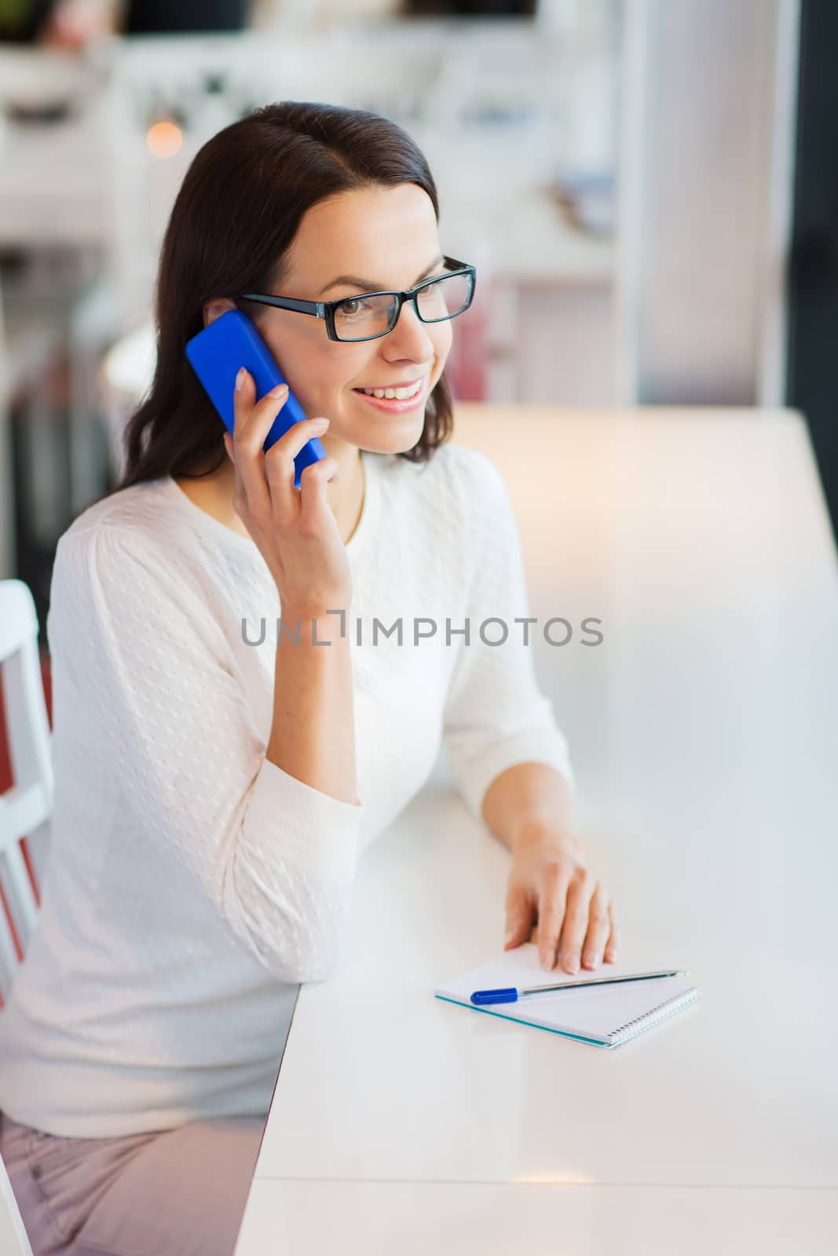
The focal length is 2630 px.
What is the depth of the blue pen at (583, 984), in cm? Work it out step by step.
Opposite edges: (469, 1000), (678, 975)
True size parallel to the image plane ≈ 14.2 cm
Apparent size = √((678 - 469)² + (1000 - 975)²) = 210 px
Depth = focal length × true size / apparent size = 2630 × 14.2 / 210 = 177.8 cm
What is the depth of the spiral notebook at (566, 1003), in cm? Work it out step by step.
Opposite edges: (437, 997), (695, 988)
True size parallel to the image plane ≈ 17.4 cm
Apparent size = √((695 - 437)² + (997 - 988)²) = 258 px
Depth = focal length × true size / apparent size = 2630 × 17.4 / 258 = 177.4 cm
